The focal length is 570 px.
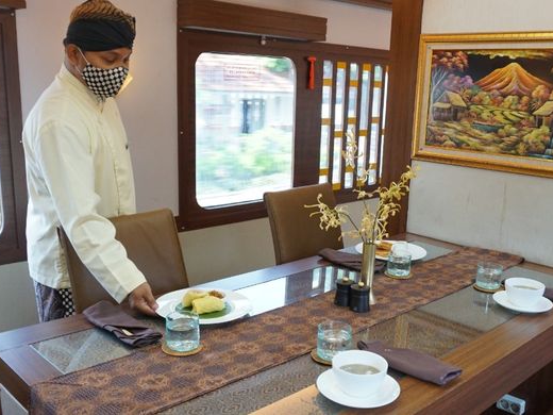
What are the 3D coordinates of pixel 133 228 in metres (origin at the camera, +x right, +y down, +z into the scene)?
(-0.51, 0.07, 2.05)

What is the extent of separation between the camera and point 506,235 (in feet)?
7.91

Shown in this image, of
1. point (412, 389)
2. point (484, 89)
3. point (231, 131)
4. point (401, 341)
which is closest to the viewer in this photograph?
point (412, 389)

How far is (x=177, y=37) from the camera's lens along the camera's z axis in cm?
307

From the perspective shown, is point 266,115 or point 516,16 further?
point 266,115

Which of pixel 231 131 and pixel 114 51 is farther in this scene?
pixel 231 131

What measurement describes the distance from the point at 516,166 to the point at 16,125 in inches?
85.5

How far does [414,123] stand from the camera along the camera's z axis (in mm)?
2643

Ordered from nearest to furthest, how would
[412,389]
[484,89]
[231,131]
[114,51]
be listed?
1. [412,389]
2. [114,51]
3. [484,89]
4. [231,131]

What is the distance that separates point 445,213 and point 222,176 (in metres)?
1.47

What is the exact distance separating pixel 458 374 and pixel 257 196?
2521 millimetres

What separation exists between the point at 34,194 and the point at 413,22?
1753mm

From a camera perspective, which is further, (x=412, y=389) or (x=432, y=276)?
(x=432, y=276)

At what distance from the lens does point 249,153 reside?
145 inches

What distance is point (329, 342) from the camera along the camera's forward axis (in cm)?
144

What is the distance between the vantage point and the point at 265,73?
364 centimetres

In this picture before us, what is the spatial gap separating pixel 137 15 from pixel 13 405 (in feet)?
6.83

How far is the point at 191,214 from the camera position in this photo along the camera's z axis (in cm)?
336

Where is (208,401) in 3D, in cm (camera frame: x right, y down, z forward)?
(-14, 42, 123)

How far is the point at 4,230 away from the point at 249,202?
1496mm

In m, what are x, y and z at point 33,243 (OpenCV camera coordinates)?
(-0.87, 0.13, 2.08)

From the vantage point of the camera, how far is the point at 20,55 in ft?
8.38

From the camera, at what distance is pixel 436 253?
241cm
